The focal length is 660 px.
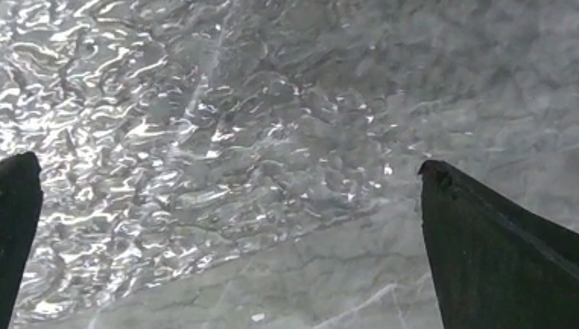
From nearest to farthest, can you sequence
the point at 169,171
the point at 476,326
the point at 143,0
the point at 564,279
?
the point at 564,279, the point at 476,326, the point at 143,0, the point at 169,171

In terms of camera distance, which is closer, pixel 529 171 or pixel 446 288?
pixel 446 288

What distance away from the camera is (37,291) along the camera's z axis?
0.730ft

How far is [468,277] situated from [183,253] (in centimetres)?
11.9

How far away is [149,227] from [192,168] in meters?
0.025

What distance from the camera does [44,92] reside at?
0.196 meters

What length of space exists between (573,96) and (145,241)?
0.463 ft

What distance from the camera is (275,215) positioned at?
0.703ft

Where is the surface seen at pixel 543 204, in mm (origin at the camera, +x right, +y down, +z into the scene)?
(80, 12, 216)

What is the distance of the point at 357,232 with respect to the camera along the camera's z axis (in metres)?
0.218

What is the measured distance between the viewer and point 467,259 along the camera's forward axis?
12.1 centimetres

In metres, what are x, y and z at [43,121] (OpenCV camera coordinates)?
(-0.076, -0.013, 0.199)

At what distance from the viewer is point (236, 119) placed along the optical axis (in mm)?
202

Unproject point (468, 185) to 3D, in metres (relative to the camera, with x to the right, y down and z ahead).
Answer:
(0.034, 0.004, 0.129)

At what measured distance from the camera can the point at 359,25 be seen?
0.192m

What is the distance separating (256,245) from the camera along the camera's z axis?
21.8 centimetres

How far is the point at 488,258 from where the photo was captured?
0.361ft

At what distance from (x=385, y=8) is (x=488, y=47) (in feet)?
0.109

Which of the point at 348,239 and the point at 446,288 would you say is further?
the point at 348,239

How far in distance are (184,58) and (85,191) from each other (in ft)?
0.178

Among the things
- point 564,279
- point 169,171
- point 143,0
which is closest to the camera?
point 564,279

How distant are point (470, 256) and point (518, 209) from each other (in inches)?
0.46

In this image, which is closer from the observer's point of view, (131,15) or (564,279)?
(564,279)
